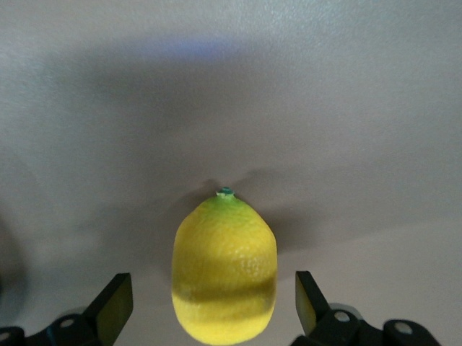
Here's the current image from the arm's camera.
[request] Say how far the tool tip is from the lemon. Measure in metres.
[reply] ~0.038 meters
